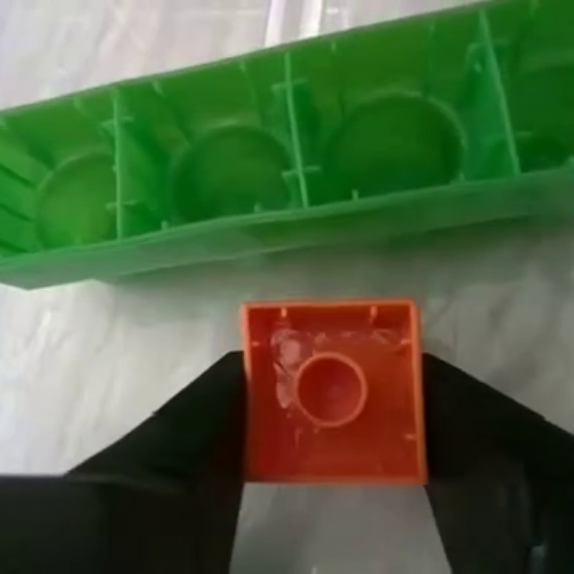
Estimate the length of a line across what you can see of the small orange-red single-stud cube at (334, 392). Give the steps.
Real size ~ 3.1 cm
Edge pixels: (332, 302), (336, 482)
Size in pixels = sqrt((336 - 332)**2 + (482 - 302)**2) = 180 px
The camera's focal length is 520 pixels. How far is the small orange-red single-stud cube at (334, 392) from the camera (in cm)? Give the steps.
Distance = focal length * real size / size in pixels = 520 * 3.1 / 180 = 9.0 cm
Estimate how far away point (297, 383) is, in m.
0.09
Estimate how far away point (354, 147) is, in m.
0.10
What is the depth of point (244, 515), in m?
0.11
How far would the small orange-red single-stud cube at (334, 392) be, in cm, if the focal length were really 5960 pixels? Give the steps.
Distance = focal length * real size / size in pixels = 5960 * 3.1 / 180 = 102.6 cm
